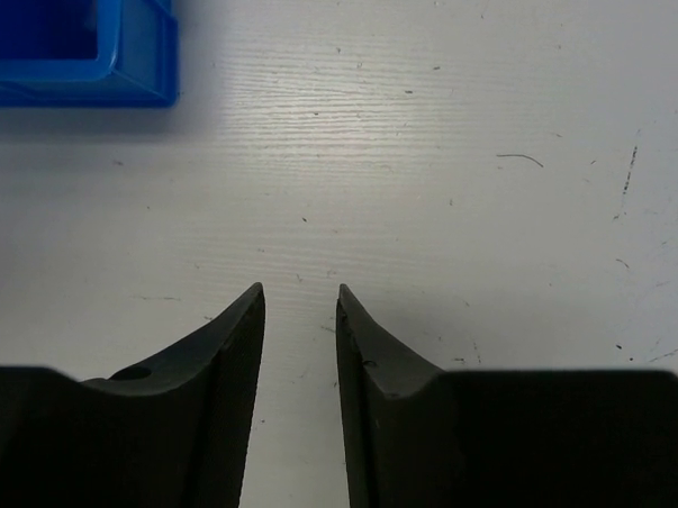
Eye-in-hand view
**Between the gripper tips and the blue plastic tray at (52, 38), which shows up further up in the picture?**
the blue plastic tray at (52, 38)

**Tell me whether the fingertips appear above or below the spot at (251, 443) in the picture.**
above

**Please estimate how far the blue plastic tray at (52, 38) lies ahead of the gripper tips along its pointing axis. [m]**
about 0.202 meters

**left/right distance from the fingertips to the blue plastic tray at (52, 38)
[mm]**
169 millimeters left

